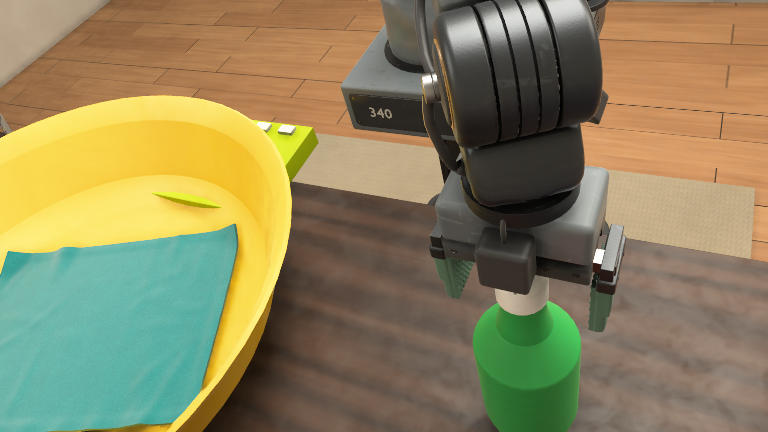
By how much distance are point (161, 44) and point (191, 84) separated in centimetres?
53.0

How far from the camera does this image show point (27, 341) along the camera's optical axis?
32.15 inches

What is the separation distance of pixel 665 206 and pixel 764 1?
114.1cm

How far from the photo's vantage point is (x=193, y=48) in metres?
2.97

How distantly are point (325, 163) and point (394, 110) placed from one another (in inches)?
52.62

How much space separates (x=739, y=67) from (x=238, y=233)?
6.245ft

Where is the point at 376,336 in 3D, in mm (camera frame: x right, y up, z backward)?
(-9, -148, -720)

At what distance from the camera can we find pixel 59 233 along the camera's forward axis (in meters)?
0.96

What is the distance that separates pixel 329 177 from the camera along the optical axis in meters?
2.06

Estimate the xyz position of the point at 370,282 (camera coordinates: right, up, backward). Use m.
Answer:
(-0.018, -0.088, -0.778)

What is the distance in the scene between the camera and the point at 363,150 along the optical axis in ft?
6.96

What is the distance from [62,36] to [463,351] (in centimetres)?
356.9

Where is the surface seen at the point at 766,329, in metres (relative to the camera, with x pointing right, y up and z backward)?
(0.406, -0.121, -0.622)

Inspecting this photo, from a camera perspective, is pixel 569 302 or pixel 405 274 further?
pixel 405 274

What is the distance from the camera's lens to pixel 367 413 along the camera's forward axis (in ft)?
2.15

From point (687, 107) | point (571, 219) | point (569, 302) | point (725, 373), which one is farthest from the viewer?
point (687, 107)

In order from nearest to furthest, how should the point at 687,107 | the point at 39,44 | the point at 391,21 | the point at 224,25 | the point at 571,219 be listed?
the point at 571,219 → the point at 391,21 → the point at 687,107 → the point at 224,25 → the point at 39,44

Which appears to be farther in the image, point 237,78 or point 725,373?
point 237,78

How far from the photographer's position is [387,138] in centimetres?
215.1

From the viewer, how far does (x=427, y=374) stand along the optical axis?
2.201ft

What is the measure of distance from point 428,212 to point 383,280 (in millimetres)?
129

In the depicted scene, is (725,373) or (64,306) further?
(64,306)

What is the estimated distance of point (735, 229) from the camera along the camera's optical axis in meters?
1.56
